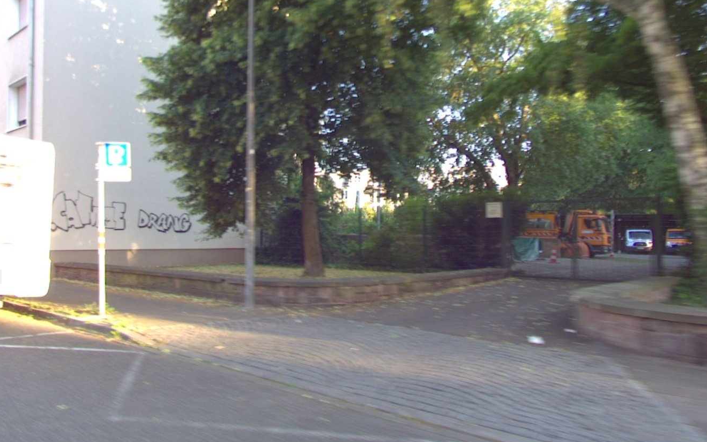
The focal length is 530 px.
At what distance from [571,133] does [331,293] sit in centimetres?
2540

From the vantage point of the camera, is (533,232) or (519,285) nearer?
(519,285)

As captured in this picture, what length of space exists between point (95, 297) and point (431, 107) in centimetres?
854

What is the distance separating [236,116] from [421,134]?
4241mm

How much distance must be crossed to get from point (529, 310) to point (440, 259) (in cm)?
752

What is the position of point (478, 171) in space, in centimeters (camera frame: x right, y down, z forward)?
(691, -268, 3020)

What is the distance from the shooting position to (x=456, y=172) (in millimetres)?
33328

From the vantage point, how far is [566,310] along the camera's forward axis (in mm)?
9188

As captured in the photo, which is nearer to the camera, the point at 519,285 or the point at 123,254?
the point at 519,285

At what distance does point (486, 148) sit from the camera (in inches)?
1251

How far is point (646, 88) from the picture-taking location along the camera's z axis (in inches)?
714

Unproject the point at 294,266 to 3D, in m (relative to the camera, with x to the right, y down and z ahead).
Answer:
(-2.23, 1.68, 19.99)

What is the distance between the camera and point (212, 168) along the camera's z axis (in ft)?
39.6

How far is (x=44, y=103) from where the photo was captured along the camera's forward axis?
15.3 meters

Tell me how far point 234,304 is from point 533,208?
868cm

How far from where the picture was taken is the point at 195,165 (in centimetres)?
1170

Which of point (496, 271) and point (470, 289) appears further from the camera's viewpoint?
point (496, 271)

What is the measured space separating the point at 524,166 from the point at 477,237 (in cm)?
1706

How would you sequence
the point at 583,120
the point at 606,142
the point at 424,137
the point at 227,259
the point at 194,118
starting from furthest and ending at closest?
the point at 606,142 → the point at 583,120 → the point at 227,259 → the point at 424,137 → the point at 194,118

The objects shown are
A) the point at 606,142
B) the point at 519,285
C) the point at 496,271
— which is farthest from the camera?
the point at 606,142

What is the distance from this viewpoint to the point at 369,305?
987 centimetres

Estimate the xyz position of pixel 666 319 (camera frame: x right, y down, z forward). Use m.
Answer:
(3.35, 1.03, 5.99)

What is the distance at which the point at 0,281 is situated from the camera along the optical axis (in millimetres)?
8563
